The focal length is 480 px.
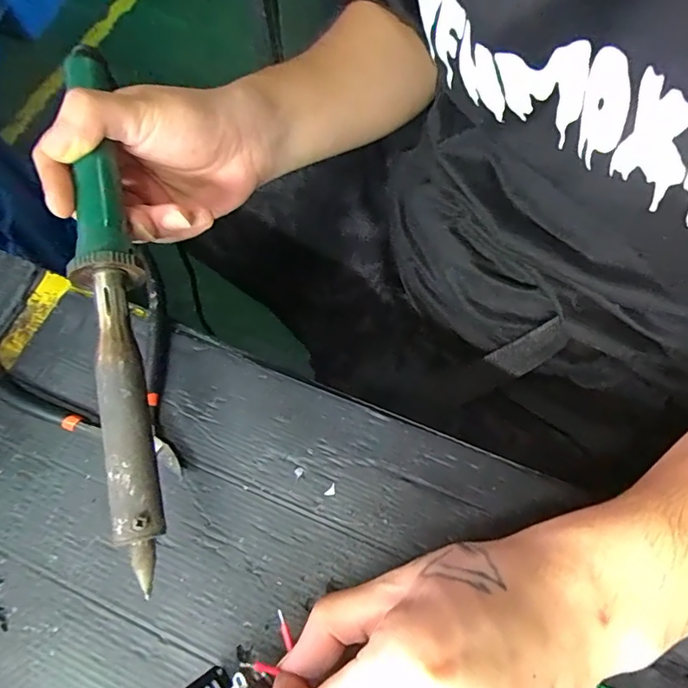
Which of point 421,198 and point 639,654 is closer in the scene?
point 639,654

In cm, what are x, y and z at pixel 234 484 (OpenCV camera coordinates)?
(-6.1, 7.8, 26.8)

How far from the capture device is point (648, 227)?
23.3cm

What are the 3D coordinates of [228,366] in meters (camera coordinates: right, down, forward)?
(-0.070, 0.013, 0.293)

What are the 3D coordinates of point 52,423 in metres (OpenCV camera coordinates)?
(-0.170, 0.046, 0.282)

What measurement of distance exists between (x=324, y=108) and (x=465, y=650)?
0.315 metres

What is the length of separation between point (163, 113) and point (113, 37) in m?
1.513

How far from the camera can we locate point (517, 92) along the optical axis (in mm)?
250

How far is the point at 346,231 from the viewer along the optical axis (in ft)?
1.559

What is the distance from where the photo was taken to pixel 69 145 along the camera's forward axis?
225 mm

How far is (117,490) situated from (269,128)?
8.62 inches

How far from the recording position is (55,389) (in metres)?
0.290

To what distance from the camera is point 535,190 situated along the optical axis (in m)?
0.299

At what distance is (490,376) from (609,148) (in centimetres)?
19.4

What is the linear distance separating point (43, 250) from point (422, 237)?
0.578 metres

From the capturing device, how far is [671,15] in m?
0.164

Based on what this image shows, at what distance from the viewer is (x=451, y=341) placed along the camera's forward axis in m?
0.398

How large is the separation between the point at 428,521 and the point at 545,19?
24.2cm

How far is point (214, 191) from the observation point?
292 mm

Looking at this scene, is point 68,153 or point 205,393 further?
point 205,393

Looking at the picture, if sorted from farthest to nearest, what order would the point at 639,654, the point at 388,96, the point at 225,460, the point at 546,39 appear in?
the point at 388,96 → the point at 225,460 → the point at 546,39 → the point at 639,654

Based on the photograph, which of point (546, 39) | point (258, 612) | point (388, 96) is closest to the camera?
point (546, 39)
